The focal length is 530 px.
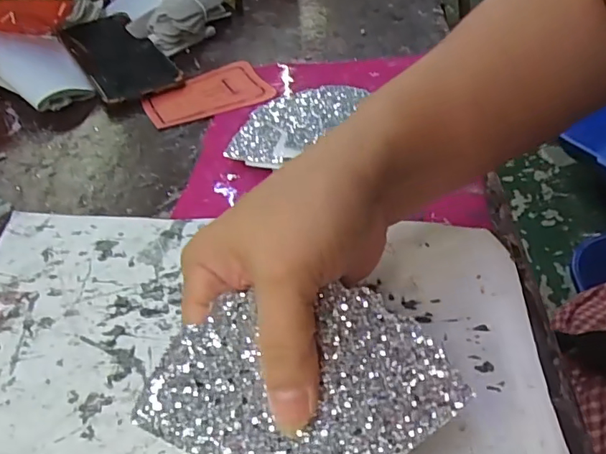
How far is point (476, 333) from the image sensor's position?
254 mm

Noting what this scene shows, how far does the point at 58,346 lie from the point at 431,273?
194 millimetres

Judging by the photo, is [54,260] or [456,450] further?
[54,260]

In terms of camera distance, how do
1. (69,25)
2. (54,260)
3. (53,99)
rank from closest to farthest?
(54,260), (53,99), (69,25)

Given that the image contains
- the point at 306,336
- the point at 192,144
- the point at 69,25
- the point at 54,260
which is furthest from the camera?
the point at 69,25

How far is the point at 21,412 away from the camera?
0.235 metres

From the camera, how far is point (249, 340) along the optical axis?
0.699ft

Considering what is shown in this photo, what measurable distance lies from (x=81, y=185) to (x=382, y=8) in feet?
1.315

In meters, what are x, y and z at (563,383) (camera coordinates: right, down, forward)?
(0.129, 0.078, 0.261)

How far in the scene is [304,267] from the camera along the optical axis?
0.192 metres

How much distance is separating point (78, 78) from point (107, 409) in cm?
36.9

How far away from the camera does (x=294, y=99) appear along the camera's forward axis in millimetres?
423

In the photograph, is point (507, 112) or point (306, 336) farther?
point (507, 112)

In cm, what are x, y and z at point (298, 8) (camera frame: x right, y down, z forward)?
(-0.6, -26.2, 63.2)

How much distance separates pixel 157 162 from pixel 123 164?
0.091ft

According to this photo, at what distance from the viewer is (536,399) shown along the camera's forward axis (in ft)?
0.749

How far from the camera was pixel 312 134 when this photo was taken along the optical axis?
15.17 inches

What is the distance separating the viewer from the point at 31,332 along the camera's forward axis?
266 millimetres

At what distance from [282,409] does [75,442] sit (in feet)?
0.318

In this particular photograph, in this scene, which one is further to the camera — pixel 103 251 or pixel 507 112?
pixel 103 251

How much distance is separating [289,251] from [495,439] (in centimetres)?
11.7

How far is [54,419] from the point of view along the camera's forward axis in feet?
0.763

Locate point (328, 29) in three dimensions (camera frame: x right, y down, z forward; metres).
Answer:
(0.028, -0.213, 0.570)
